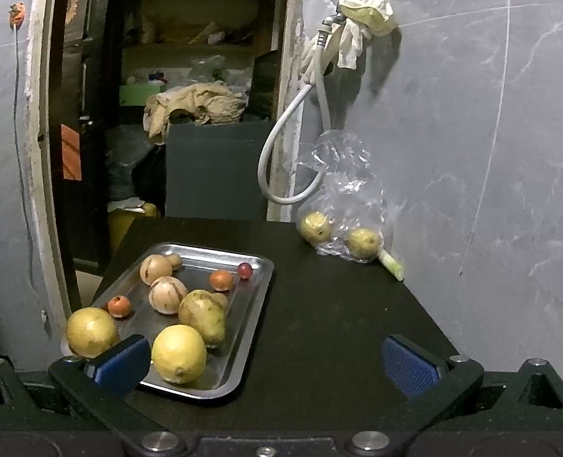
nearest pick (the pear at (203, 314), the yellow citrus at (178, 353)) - the yellow citrus
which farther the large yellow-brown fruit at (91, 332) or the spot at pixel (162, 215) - the spot at pixel (162, 215)
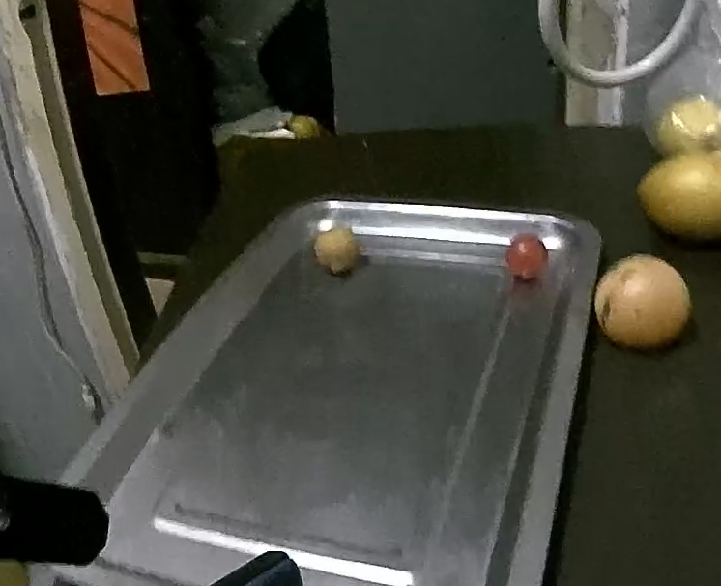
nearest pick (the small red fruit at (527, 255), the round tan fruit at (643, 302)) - the round tan fruit
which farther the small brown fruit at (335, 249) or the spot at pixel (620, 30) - the spot at pixel (620, 30)
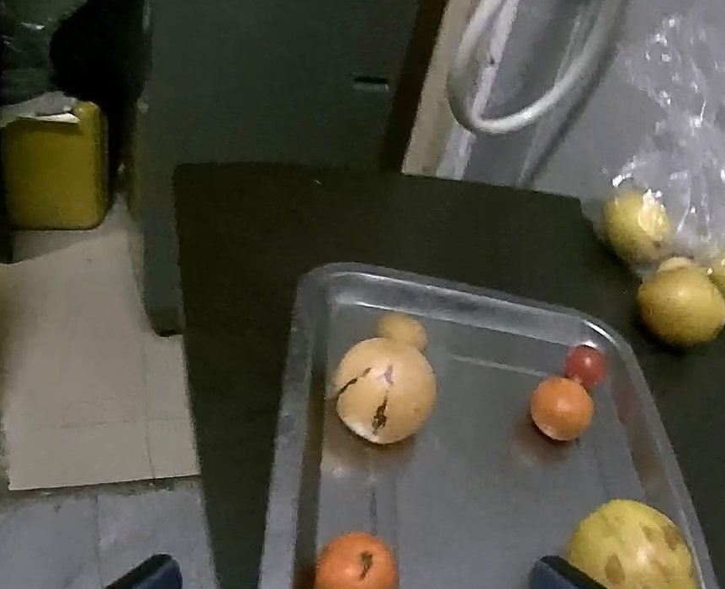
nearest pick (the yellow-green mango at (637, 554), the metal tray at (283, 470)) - the yellow-green mango
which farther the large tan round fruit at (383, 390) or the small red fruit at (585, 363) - the small red fruit
